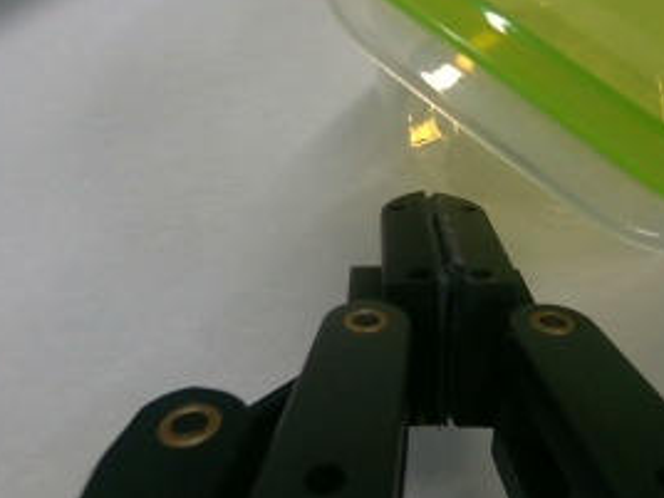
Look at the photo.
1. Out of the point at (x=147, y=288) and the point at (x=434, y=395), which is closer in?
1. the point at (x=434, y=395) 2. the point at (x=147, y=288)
1
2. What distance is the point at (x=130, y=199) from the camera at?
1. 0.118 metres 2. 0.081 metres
1
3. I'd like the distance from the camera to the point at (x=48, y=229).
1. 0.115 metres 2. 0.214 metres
1
